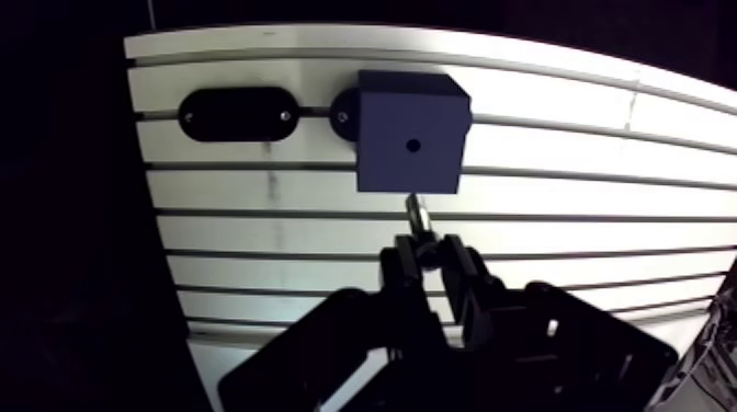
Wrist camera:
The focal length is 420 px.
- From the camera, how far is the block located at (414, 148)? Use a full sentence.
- Measured from the camera, the block located at (414, 148) is 29.0 cm away.
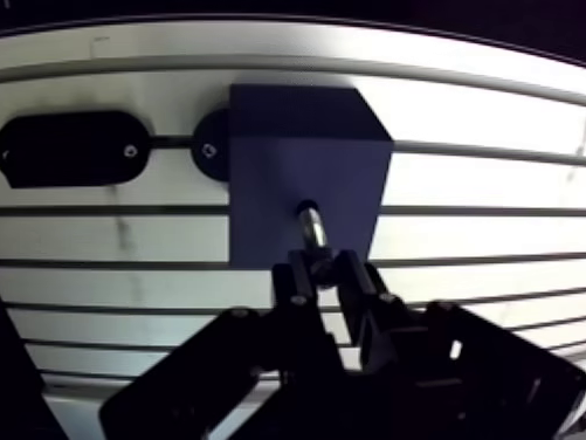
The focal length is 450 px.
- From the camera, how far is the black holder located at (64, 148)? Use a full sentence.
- Measured from the camera, the black holder located at (64, 148) is 23.9 cm away.
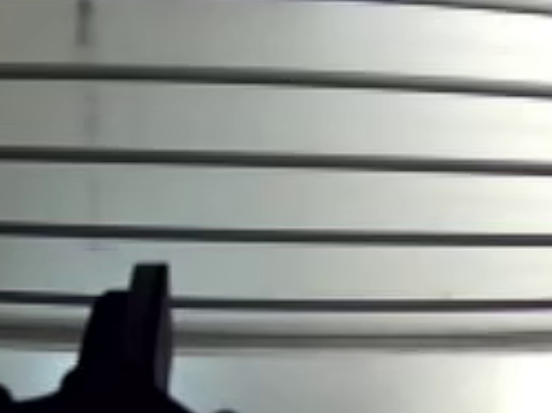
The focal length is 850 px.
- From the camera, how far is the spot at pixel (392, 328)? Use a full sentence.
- Measured from the camera, the spot at pixel (392, 328) is 54.4 cm away.
